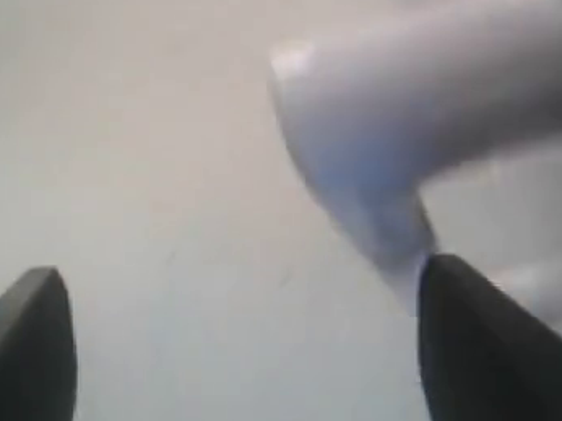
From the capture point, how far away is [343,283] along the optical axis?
0.32 metres

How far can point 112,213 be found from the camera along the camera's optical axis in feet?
1.15

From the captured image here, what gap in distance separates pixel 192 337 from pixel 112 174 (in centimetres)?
8.2

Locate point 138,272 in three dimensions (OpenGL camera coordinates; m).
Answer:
(-0.060, -0.026, -0.340)

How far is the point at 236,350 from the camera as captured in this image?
32.3 centimetres

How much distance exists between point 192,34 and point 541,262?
0.592ft

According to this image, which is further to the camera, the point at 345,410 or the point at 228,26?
the point at 228,26

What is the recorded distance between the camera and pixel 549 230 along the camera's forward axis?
30.7 cm

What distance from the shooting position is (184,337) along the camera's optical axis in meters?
0.33

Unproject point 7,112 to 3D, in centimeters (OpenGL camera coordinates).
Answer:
(-13.3, 4.7, -37.9)

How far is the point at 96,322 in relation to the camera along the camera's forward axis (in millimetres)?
339

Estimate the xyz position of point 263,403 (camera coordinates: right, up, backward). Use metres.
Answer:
(-0.007, -0.073, -0.314)

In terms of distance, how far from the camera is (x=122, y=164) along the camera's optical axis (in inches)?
14.02

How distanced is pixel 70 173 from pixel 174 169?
0.167ft

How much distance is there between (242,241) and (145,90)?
0.289 feet

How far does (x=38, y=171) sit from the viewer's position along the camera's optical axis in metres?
0.37

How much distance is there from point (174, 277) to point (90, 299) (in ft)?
0.13

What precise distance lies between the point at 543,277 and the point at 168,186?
0.507 ft

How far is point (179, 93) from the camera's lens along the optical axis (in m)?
0.36

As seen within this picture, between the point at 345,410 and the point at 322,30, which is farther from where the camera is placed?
the point at 322,30
